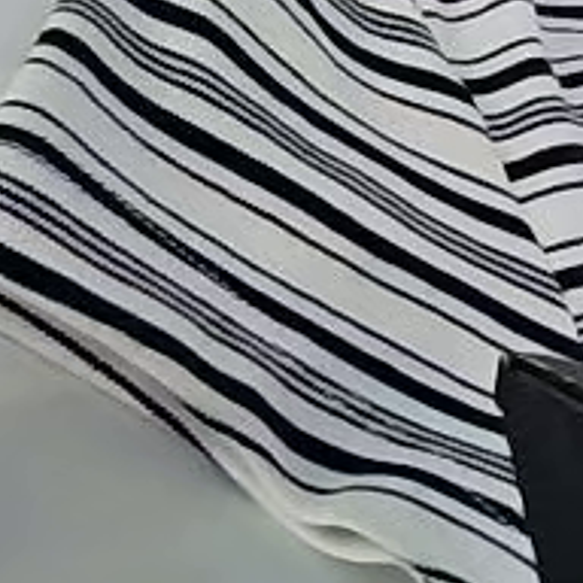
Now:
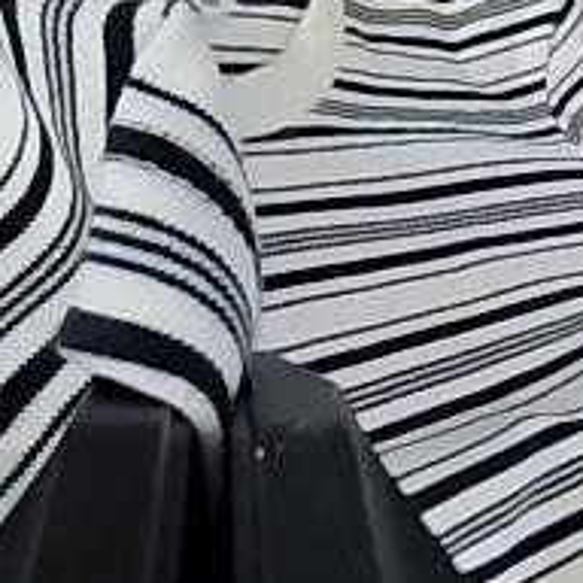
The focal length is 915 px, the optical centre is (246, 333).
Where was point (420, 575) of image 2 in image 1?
on the gripper
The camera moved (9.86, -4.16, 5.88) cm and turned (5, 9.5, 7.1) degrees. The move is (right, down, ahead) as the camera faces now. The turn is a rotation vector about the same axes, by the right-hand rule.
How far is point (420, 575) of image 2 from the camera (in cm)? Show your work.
Same point in image 1: it moves with the camera, so can't triangulate
Depth by eye: about 6.3 cm
